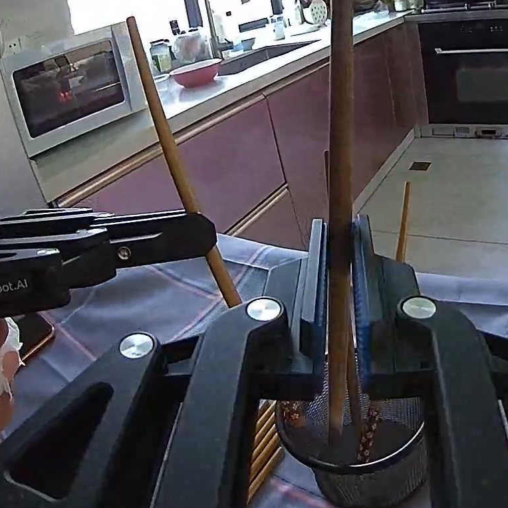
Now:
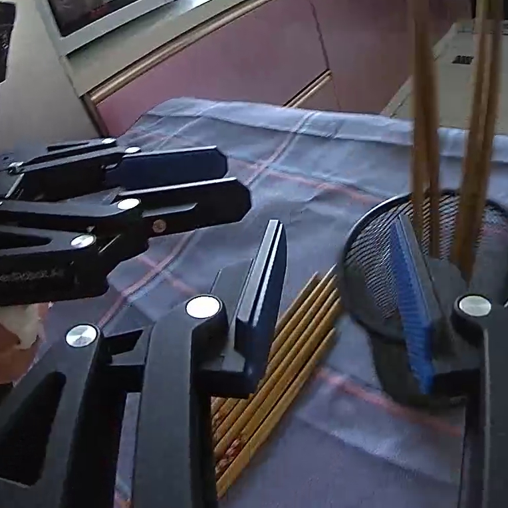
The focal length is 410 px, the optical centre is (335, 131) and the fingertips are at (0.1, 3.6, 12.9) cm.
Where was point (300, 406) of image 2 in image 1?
[254, 506]
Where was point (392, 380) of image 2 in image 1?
[327, 491]
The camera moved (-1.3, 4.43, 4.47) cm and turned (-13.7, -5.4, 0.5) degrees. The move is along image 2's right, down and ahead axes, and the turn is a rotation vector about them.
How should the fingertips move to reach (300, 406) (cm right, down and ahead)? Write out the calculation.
Same point in image 1: (254, 506)
Lens distortion: too large to triangulate
Depth ≈ 20.1 cm
Right of the camera ≈ -2.0 cm
Down from the camera ≈ 16.1 cm
Offset = (right, down, depth) - fingertips = (-2.0, 16.1, 20.1) - (0.1, 3.6, 12.9) = (-2.1, 12.5, 7.2) cm
Between the fingers? no
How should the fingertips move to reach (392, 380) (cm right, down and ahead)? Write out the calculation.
Same point in image 1: (327, 491)
Lens distortion: too large to triangulate
Depth ≈ 18.4 cm
Right of the camera ≈ 3.0 cm
Down from the camera ≈ 13.0 cm
Offset = (right, down, depth) - fingertips = (3.0, 13.0, 18.4) - (0.1, 3.6, 12.9) = (2.9, 9.4, 5.5) cm
Between the fingers? no
